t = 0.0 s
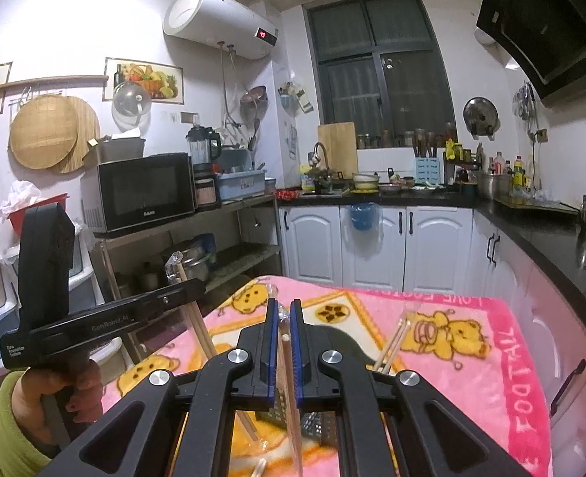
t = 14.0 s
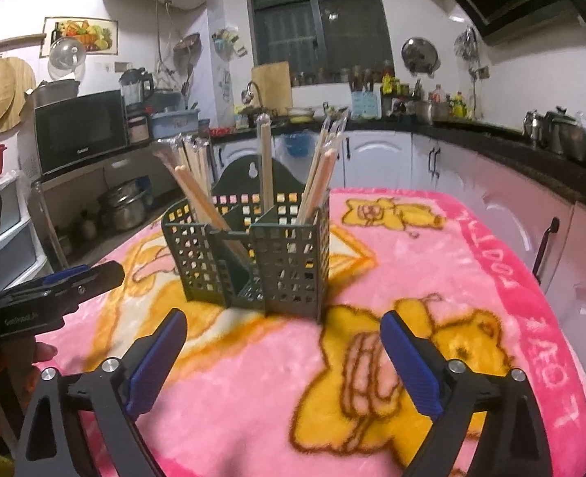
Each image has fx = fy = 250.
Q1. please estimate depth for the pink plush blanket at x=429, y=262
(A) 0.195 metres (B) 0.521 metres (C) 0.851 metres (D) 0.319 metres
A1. (D) 0.319 metres

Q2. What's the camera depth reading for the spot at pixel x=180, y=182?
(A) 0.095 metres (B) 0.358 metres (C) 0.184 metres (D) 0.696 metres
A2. (C) 0.184 metres

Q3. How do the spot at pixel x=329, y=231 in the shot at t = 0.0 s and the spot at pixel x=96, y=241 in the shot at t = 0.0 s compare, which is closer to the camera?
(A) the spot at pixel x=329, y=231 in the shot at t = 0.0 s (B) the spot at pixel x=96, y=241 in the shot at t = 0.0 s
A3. (B) the spot at pixel x=96, y=241 in the shot at t = 0.0 s

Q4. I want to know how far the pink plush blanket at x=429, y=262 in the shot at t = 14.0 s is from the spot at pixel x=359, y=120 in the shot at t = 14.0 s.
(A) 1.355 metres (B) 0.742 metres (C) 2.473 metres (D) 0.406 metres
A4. (A) 1.355 metres

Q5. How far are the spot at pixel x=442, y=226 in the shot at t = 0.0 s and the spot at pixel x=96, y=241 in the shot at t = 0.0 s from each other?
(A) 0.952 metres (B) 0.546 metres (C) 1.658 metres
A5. (C) 1.658 metres

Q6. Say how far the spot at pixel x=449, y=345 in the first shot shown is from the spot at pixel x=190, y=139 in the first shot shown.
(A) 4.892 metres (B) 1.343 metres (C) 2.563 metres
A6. (B) 1.343 metres

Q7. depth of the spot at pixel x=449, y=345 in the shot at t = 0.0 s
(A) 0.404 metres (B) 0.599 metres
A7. (A) 0.404 metres

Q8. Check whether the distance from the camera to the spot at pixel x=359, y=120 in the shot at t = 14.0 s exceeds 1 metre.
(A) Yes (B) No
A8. (A) Yes

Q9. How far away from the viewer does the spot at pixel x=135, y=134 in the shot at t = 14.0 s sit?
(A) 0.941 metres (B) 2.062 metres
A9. (A) 0.941 metres

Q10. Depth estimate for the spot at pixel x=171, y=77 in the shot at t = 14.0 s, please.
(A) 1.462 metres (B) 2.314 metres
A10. (A) 1.462 metres

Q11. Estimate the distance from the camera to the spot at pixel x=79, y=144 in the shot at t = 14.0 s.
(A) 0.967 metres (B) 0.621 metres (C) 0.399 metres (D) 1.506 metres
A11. (B) 0.621 metres

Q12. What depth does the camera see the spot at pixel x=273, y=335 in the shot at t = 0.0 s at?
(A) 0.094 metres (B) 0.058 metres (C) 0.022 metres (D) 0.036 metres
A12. (A) 0.094 metres

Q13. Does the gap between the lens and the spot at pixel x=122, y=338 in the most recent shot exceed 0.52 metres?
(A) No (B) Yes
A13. (A) No

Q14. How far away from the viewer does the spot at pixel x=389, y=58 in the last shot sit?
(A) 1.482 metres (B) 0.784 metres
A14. (A) 1.482 metres

